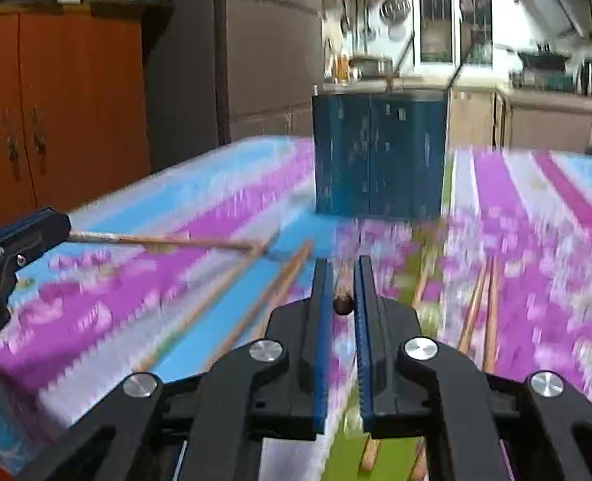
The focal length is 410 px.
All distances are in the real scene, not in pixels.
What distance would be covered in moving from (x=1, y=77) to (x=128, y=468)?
3.128 ft

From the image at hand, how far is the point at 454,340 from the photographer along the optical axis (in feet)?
0.807

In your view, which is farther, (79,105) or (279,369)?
(79,105)

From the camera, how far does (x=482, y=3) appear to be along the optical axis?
9.535 feet

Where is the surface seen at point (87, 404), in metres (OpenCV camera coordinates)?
(-0.125, 0.101, 0.205)

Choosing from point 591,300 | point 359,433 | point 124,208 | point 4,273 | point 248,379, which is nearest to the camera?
point 248,379

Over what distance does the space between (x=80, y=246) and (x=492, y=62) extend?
12.082ft

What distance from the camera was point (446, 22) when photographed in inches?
122.67

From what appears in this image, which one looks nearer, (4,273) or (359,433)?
(4,273)

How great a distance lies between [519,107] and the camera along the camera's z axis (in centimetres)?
147.6

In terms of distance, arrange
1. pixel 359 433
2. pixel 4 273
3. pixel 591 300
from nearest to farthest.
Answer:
pixel 4 273
pixel 359 433
pixel 591 300

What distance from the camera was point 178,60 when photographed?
1.074m

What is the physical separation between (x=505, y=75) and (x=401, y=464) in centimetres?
367.0

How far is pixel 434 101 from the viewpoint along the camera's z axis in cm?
36.5

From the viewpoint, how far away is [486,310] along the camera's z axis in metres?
0.270

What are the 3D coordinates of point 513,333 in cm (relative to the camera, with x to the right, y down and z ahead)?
(14.3, 6.8, 24.1)

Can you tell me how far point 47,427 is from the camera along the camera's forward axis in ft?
0.617

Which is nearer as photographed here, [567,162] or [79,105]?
[567,162]

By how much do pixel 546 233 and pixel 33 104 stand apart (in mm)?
1008

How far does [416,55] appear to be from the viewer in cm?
332.8

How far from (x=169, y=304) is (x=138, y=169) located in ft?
3.018

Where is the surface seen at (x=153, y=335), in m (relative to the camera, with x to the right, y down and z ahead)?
(-0.101, 0.069, 0.270)

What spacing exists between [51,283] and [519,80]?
2.368m
